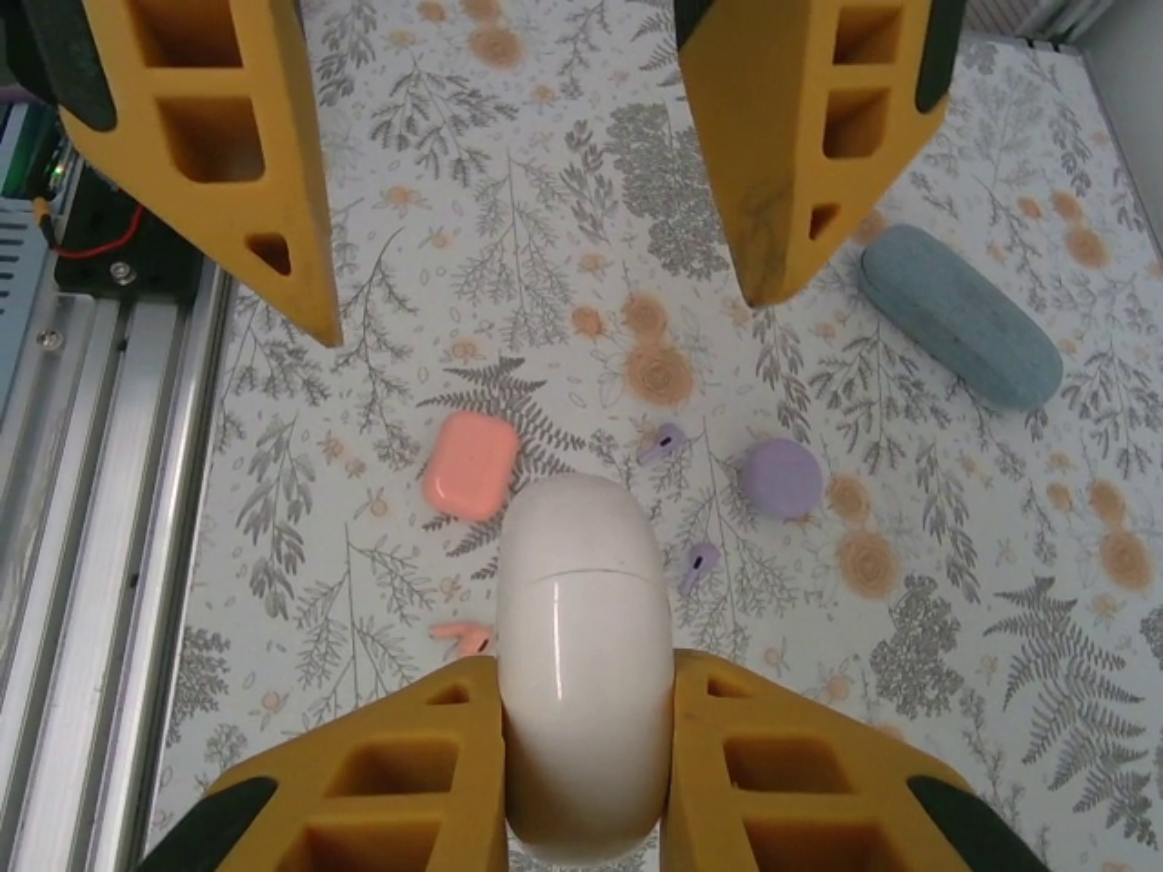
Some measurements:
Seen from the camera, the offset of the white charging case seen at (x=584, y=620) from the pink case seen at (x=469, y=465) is 62 millimeters right, 3 millimeters down and 311 millimeters back.
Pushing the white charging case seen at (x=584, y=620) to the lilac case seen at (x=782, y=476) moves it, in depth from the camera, farther
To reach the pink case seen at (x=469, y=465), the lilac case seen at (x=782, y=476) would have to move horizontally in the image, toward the left.
